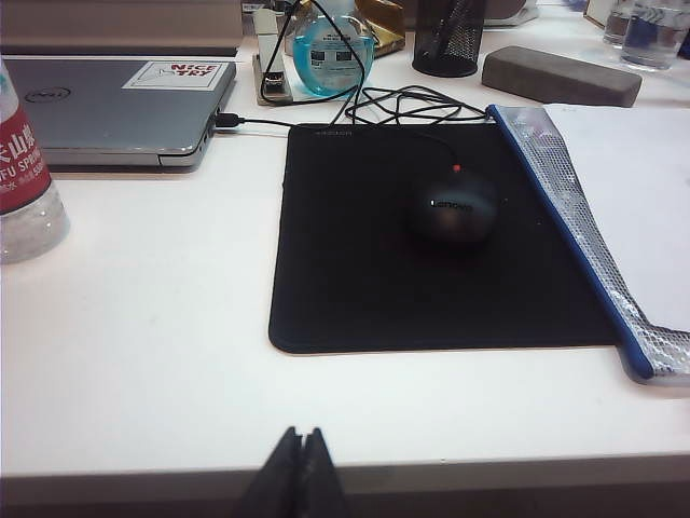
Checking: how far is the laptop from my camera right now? 0.447 m
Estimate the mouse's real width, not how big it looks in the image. 0.057 m
